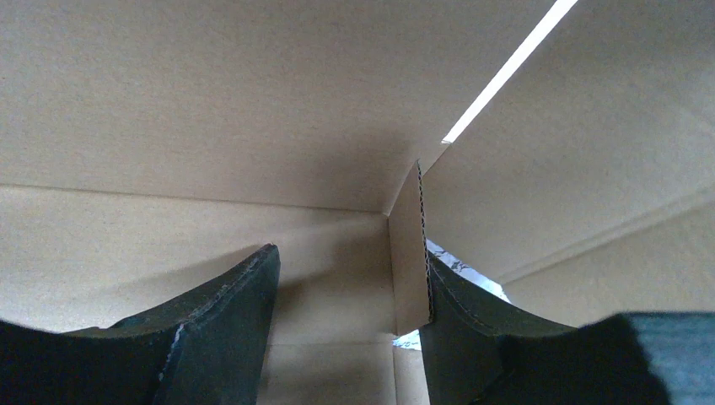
Can you tell me which is farther away, pixel (684, 332) or pixel (481, 378)?
That's pixel (481, 378).
Tell me the distance from the camera to pixel (62, 170).
Around 12.9 cm.
Where along the depth axis is pixel (213, 313), counting from the camera?
Roughly 8.1 cm from the viewpoint.
Can you tell how far pixel (623, 332) is from the camera?
Around 3.5 cm.
I'd like to know the distance between pixel (623, 332) and pixel (62, 170).
Close to 16.4 cm.
